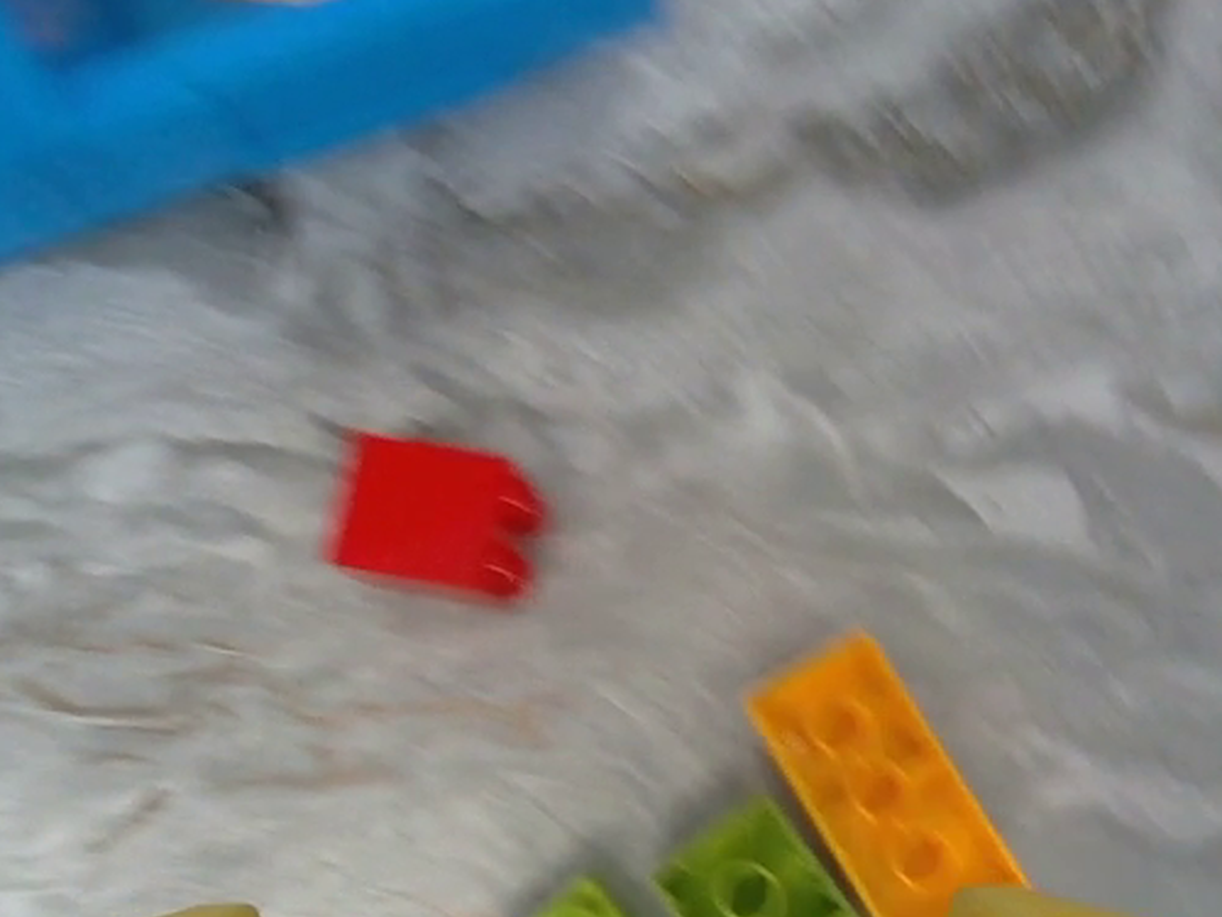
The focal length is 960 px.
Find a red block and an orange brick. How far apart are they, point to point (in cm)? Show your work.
Red block: pixel (441, 517), depth ≈ 21.4 cm
Orange brick: pixel (903, 825), depth ≈ 20.4 cm
Offset in the image plane ≈ 12.0 cm
Depth offset = 21.4 − 20.4 = 1.0 cm
Distance = √(offset in the image plane² + depth offset²) = √(12.0² + 1.0²) = 12.0 cm
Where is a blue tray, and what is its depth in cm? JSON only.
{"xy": [23, 121], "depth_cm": 20.9}
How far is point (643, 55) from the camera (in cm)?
26.5
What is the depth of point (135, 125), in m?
0.218
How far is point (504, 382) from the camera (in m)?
0.252
